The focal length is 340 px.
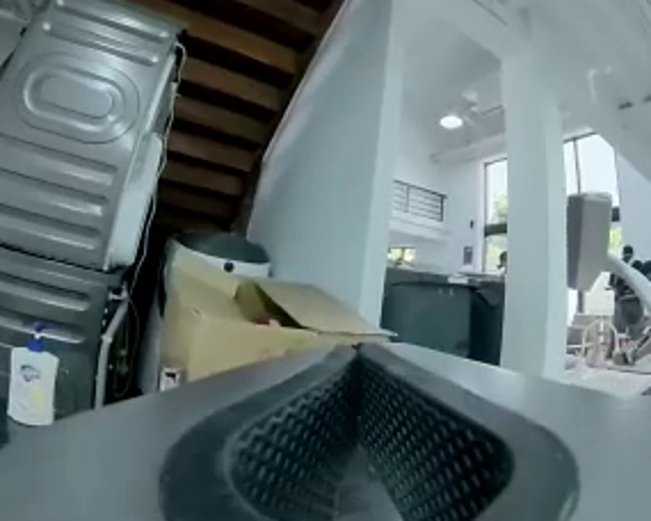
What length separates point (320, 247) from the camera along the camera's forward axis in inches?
61.12

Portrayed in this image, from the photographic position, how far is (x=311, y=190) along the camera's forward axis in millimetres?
1764

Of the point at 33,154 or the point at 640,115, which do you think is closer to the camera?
the point at 33,154

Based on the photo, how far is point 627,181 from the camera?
519.3 centimetres

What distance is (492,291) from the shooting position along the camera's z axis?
5.842 feet

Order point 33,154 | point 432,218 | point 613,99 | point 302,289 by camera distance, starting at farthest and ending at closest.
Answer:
point 432,218
point 613,99
point 302,289
point 33,154

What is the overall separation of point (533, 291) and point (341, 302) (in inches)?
36.05

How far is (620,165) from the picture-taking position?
17.438 feet

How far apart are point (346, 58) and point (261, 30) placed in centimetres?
51.9

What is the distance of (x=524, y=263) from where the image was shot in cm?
153.5

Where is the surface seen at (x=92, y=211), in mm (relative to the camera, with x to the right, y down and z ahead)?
(-664, -115, 881)

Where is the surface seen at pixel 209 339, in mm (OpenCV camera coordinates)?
(-264, 185, 785)

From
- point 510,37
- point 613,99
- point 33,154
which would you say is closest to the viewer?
point 33,154

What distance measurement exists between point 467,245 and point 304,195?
5.37 m

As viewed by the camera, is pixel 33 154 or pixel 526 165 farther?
pixel 526 165

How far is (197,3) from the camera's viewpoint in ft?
4.73

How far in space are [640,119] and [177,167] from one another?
4.08 meters

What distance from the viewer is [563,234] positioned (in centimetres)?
147.6

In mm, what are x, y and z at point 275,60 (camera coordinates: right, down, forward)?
(-305, -1135, 1750)

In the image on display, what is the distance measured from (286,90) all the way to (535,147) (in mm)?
1487

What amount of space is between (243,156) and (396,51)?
4.570 feet

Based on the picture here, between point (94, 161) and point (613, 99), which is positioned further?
point (613, 99)

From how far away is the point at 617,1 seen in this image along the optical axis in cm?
125.9
